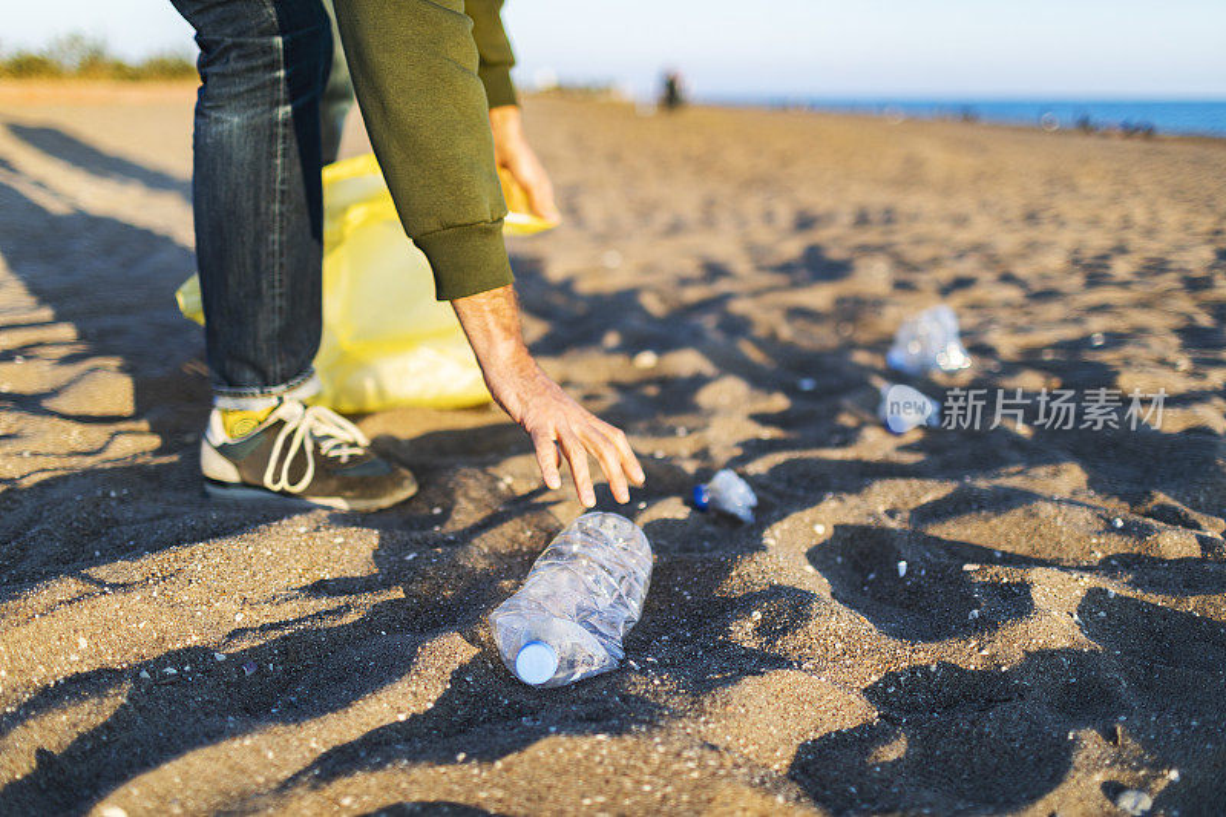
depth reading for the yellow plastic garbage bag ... 1355 mm
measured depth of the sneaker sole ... 1086 mm
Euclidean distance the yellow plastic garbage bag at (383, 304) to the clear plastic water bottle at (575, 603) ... 629 mm
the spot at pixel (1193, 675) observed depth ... 851 mm
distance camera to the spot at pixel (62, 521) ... 998 mm
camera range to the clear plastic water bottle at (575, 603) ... 926 mm
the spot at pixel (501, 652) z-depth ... 846 mm
